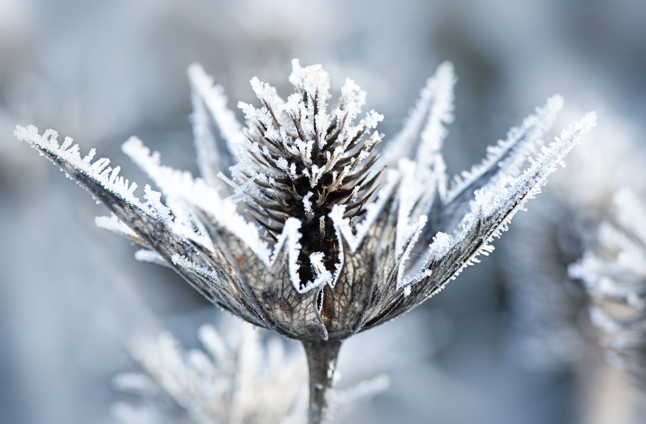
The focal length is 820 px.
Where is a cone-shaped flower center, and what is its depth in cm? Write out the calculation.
Location: (307, 161)
Endpoints: (303, 284), (309, 67)
Apparent size = √((309 − 303)² + (284 − 67)²) = 217 px
Real size ≈ 2.4 cm
Distance from the camera = focal length × real size ÷ apparent size = 820 × 2.4 ÷ 217 = 9.1 cm
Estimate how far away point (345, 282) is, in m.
0.083
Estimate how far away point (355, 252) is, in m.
0.081
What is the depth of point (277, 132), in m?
0.089
